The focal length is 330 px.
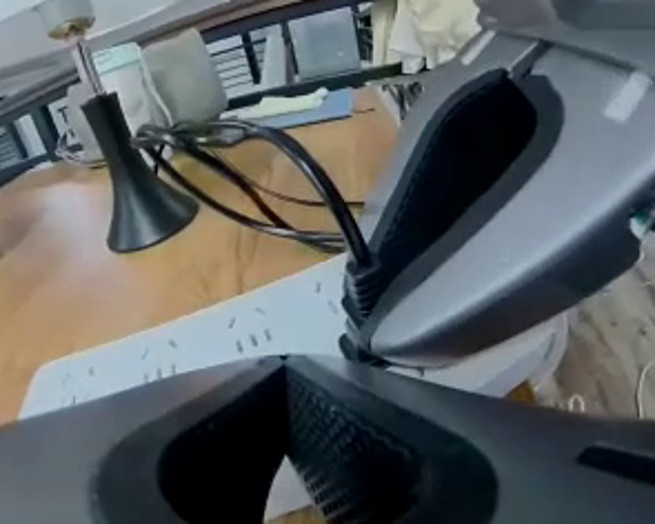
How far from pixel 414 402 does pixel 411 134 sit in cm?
10.1

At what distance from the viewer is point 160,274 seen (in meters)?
0.235

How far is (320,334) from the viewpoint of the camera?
133 millimetres

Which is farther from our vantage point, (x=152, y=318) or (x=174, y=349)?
(x=152, y=318)

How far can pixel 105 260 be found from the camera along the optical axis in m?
0.267

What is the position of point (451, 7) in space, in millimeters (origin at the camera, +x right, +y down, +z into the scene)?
(242, -450, 485)

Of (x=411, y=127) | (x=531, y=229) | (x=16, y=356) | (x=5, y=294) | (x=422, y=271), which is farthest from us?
(x=5, y=294)

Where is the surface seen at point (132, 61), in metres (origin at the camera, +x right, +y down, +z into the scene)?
(-0.277, -0.278, 0.369)

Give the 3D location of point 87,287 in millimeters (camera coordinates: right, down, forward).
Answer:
(-193, 28, 237)

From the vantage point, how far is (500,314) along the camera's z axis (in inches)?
3.64

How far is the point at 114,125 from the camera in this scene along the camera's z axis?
9.30 inches

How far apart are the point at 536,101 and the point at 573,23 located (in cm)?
2.9

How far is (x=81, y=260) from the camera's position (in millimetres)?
272

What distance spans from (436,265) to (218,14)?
75.7 cm

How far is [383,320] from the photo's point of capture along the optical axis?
11.3cm

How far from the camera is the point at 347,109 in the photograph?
0.470 m

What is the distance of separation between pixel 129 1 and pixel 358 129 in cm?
29.8

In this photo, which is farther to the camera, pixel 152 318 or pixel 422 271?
pixel 152 318

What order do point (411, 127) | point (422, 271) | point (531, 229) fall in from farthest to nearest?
point (411, 127), point (422, 271), point (531, 229)

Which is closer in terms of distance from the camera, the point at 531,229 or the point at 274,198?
the point at 531,229

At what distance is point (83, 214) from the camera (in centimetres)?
36.6

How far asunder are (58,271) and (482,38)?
0.369 meters

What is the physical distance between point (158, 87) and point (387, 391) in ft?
1.973
